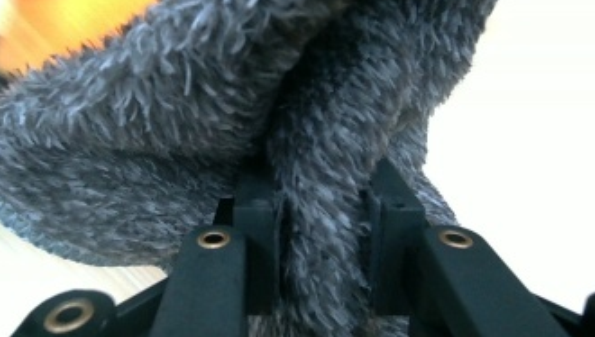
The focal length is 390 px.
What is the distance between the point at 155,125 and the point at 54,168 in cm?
2.8

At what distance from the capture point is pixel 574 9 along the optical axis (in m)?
0.320

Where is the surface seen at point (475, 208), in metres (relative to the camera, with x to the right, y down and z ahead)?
(0.099, 0.022, 0.225)

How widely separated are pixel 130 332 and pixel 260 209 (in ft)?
0.096

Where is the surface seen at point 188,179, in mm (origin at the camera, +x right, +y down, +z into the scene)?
(-26, 3, 93)

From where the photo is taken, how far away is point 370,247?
3.17 inches

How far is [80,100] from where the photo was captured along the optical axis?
0.076 m

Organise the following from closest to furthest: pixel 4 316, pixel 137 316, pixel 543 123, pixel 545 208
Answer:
1. pixel 137 316
2. pixel 4 316
3. pixel 545 208
4. pixel 543 123

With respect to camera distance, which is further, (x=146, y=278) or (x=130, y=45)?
(x=146, y=278)

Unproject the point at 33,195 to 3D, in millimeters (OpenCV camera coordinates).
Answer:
(-62, 6, 88)

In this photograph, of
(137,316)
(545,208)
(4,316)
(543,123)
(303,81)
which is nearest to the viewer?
(137,316)

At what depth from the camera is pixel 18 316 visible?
178mm

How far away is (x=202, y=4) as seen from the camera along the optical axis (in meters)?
0.067

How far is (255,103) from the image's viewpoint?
79mm

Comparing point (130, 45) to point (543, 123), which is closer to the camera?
point (130, 45)

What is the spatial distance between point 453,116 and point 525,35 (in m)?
0.109

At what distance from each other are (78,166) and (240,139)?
1.48 inches

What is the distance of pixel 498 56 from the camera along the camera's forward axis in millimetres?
286

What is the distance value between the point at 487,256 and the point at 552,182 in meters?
0.207

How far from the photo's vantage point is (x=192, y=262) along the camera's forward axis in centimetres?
6.3

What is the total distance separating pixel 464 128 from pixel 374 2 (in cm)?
19.4

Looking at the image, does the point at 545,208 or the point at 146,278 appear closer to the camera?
the point at 146,278

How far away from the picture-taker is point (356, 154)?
8.1 cm
